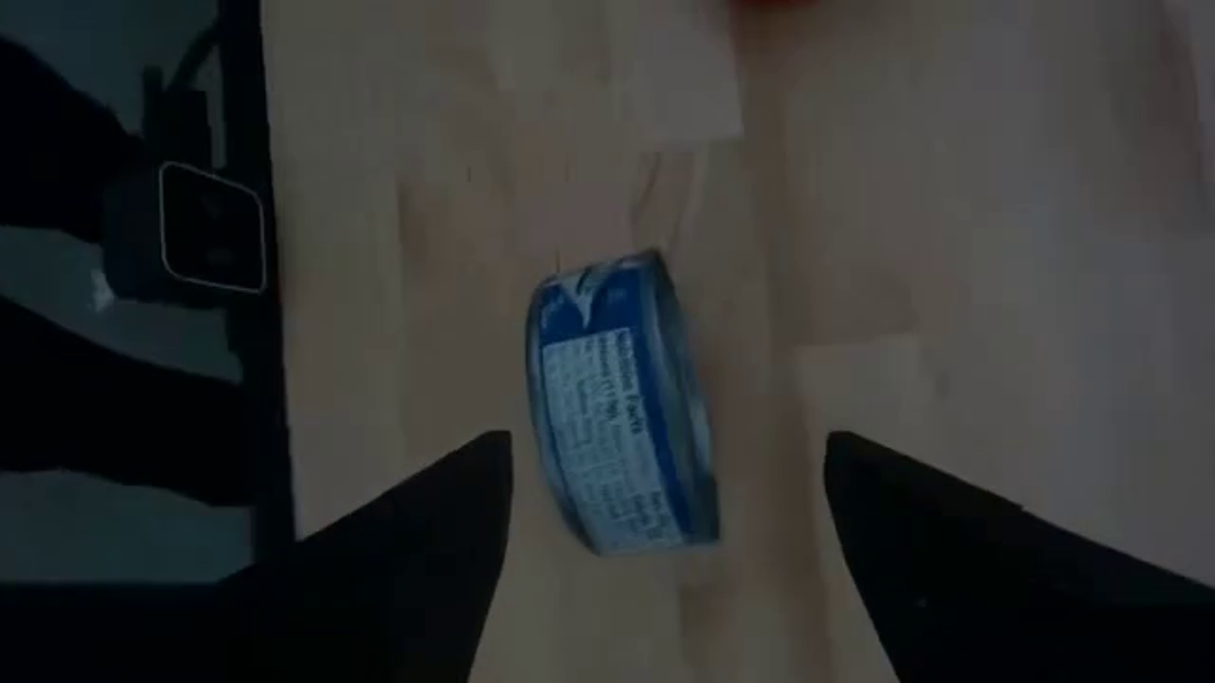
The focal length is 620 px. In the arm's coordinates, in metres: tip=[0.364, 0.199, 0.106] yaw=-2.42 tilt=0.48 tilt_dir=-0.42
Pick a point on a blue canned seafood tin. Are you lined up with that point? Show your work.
Blue canned seafood tin: at (617, 406)
Where the gripper would land: (681, 440)
Gap right in the picture ≈ -0.012 m
Gap up in the picture ≈ 0.007 m
Picture right, in the arm's axes = (cos(yaw), sin(yaw)) = (cos(-2.42), sin(-2.42)) = (-0.751, -0.661)
Picture up, in the arm's axes = (-sin(yaw), cos(yaw)) = (0.661, -0.751)
Move = gap right × picture right + gap up × picture up = -0.012 × (-0.751, -0.661) + 0.007 × (0.661, -0.751) = (0.014, 0.003) m
Goal = tip + move = (0.364, 0.199) + (0.014, 0.003) = (0.378, 0.202) m
Length of the move = √(0.014² + 0.003²) = 0.014 m
Lined up (within 0.02 m)? 0.014 < 0.02, so yes
